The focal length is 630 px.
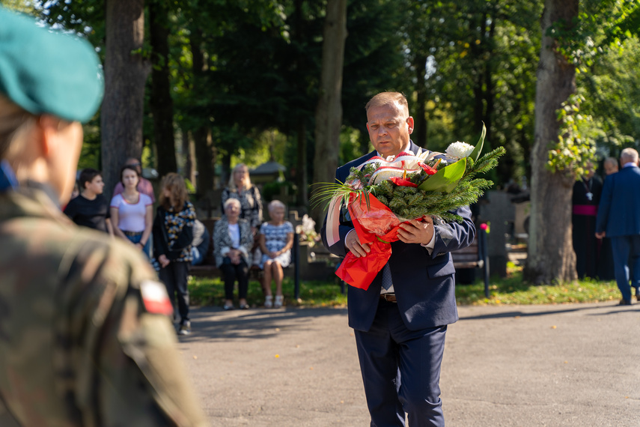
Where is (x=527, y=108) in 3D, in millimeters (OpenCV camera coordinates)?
(10333, -5204, 31547)

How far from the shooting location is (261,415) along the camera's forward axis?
16.9 feet

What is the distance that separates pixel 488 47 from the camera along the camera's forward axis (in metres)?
26.8

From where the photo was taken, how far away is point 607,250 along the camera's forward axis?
1226cm

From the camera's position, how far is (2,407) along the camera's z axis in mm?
1273

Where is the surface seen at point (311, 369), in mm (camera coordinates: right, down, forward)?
(-86, 1623, 6582)

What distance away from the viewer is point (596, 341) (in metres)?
7.32

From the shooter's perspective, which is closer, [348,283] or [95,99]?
[95,99]

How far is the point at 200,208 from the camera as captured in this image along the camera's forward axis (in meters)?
20.1

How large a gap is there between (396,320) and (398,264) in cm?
31

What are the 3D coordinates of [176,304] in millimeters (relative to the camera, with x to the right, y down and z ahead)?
(-2164, 1369, 9531)

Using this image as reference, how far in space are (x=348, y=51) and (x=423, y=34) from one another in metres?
5.54

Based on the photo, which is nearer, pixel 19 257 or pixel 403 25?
pixel 19 257

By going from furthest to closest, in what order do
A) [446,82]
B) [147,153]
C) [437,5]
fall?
1. [147,153]
2. [446,82]
3. [437,5]

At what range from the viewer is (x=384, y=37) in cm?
2242

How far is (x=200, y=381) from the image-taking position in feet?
20.6

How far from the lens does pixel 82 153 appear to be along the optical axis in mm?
34531

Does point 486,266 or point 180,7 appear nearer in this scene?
point 486,266

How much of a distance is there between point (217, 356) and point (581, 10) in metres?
8.96

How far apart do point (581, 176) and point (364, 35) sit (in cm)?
1224

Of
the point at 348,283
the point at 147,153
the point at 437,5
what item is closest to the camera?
the point at 348,283

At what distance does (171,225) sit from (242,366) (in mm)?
2715

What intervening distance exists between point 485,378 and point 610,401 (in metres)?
1.15
